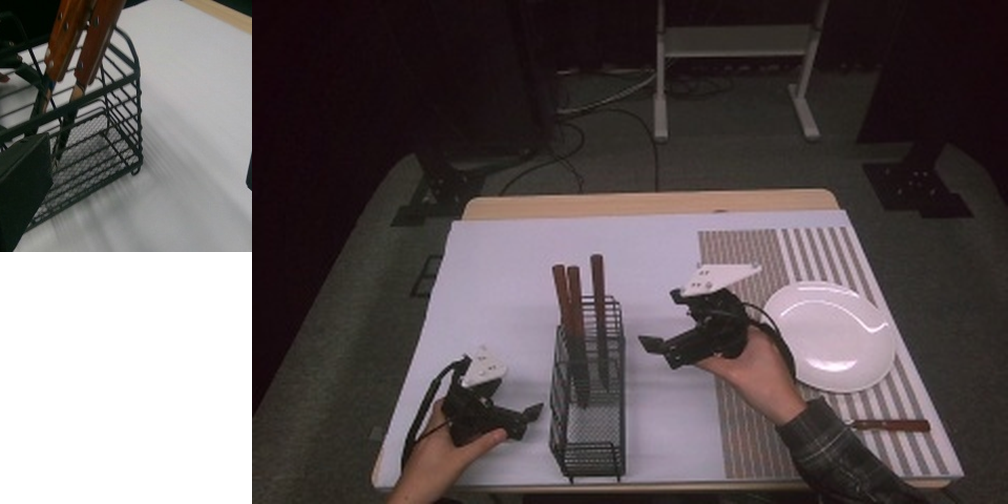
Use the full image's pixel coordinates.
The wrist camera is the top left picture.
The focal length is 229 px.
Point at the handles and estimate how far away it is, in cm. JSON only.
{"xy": [96, 31], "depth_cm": 12.7}
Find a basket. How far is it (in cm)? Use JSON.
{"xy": [114, 85], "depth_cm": 13.0}
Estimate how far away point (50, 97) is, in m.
0.19
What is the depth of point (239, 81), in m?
0.31
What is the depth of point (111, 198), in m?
0.22
